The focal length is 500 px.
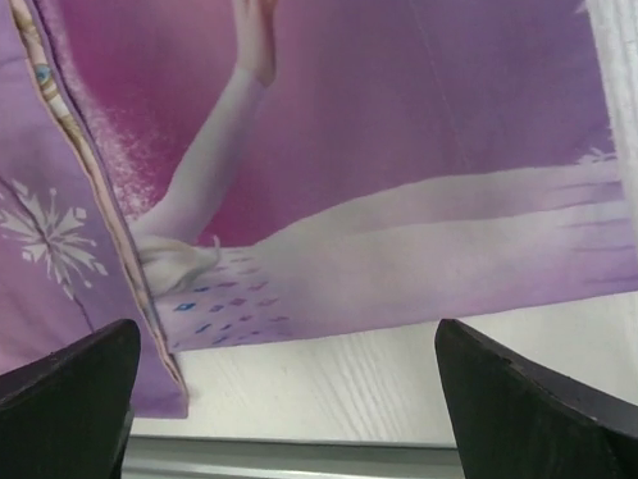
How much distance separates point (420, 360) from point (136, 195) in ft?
0.515

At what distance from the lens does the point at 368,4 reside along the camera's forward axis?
164 mm

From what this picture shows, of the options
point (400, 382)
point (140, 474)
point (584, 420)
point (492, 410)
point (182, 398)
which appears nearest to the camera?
point (584, 420)

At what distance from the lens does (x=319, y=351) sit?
25.6cm

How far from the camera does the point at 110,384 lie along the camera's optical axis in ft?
0.399

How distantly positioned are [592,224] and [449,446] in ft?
0.490

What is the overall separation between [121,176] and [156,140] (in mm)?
32

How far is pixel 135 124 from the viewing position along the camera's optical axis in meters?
0.217

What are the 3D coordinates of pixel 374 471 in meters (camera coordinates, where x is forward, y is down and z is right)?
(0.303, 0.143, 0.034)

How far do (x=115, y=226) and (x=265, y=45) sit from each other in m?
0.129

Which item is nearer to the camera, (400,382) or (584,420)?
(584,420)

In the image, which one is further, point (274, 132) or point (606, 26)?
point (274, 132)

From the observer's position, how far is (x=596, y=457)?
7.2cm

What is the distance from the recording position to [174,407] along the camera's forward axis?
0.323m

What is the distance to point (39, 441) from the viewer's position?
8.7 centimetres

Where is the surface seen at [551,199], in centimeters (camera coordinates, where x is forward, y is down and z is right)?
(18.0, -1.4, 8.2)

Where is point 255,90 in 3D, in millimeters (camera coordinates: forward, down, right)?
(191, -56, -24)

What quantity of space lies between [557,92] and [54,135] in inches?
8.33

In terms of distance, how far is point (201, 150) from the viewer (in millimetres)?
213

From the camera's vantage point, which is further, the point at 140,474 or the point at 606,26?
the point at 140,474

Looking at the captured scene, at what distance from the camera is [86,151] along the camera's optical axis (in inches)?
9.17

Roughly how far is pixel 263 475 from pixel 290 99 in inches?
10.46

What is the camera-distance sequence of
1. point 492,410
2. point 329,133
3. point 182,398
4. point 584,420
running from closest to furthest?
point 584,420, point 492,410, point 329,133, point 182,398
